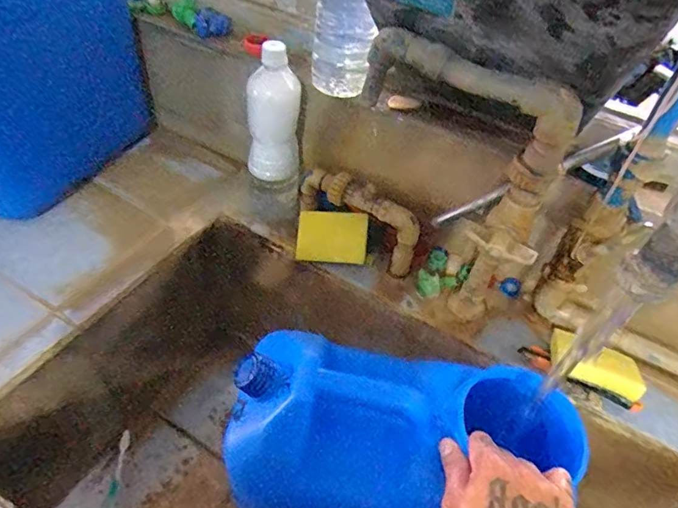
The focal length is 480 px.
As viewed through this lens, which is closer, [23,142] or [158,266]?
[158,266]

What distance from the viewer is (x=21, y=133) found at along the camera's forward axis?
1.029m

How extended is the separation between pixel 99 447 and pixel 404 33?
711 mm

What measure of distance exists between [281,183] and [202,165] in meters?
0.163

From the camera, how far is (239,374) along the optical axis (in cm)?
45.8

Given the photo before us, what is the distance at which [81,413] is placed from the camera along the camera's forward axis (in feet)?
2.271

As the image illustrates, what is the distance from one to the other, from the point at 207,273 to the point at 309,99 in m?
0.300

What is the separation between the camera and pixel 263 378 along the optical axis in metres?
0.462

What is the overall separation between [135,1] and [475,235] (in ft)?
2.096

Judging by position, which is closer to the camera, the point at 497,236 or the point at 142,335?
the point at 497,236

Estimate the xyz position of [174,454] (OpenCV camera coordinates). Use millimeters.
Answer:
(-260, 315, 768)

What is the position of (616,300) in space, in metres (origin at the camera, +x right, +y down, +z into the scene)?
(0.351, 0.059, 0.623)

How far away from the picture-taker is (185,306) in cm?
73.8

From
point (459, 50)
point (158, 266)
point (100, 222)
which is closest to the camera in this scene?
point (459, 50)

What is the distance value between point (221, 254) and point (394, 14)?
434mm

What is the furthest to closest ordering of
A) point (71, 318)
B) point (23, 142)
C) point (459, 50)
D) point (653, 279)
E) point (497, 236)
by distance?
point (23, 142)
point (71, 318)
point (497, 236)
point (459, 50)
point (653, 279)

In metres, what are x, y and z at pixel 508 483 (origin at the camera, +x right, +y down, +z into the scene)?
(0.126, 0.172, 0.371)

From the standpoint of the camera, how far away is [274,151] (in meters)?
0.698

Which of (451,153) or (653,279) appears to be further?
(451,153)

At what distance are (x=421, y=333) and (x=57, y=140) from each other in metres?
0.919

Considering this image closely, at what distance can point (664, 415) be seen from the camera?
62.2cm

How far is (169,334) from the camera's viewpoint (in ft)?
2.468

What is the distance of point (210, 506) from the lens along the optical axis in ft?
2.390
